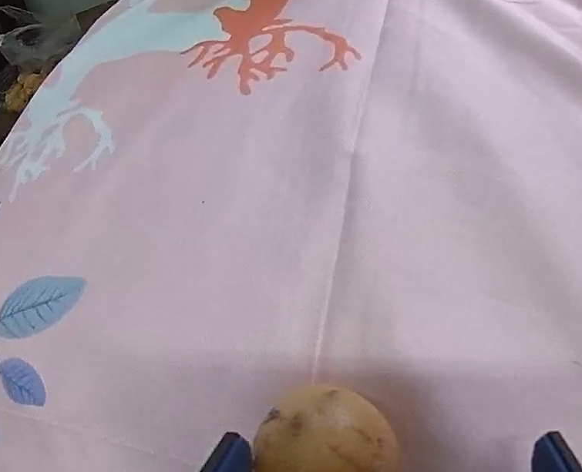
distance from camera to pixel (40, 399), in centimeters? Roughly 16.3 centimeters.
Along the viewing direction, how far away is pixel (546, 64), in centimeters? Roughly 21.5 centimeters.
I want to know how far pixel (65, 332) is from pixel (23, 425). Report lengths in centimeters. Roughly 4.2 centimeters.
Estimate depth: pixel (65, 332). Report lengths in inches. Roughly 7.0 inches.
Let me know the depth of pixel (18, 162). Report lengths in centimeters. Roughly 24.7 centimeters.
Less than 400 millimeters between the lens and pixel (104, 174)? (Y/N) Y.
